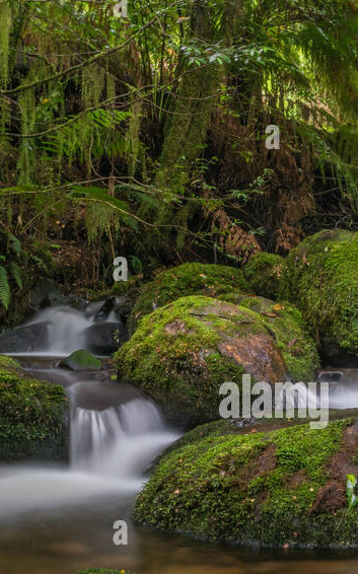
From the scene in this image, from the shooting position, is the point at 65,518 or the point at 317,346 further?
the point at 317,346

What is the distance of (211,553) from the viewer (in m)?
4.08

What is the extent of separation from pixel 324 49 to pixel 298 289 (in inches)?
158

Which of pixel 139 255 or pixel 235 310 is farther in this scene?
pixel 139 255

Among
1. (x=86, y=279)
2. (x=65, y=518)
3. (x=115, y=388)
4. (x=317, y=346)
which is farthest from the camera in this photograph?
(x=86, y=279)

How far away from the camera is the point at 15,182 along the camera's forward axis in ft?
30.4

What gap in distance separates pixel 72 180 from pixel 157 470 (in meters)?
5.63

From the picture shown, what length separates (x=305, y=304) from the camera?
8145 millimetres

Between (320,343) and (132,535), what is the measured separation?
3986 mm

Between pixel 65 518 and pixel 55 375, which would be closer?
pixel 65 518

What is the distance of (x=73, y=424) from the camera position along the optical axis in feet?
20.5

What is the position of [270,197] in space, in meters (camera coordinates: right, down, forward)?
(1.37, -1.27, 11.07)

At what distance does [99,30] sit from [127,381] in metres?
3.74

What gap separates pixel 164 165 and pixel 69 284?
197 cm

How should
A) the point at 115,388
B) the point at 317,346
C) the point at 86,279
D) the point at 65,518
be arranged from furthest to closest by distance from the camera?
the point at 86,279, the point at 317,346, the point at 115,388, the point at 65,518

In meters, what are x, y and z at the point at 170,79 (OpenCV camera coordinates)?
(-0.04, -2.36, 9.31)

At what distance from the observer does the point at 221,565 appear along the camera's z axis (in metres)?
3.90

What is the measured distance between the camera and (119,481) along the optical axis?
5753 millimetres

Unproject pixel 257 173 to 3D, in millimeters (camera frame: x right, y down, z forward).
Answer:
(1167, -1580, 10993)

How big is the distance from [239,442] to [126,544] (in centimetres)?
98

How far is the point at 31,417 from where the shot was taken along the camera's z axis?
6165 mm

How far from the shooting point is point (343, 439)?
439 cm

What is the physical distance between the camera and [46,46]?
9.19 meters
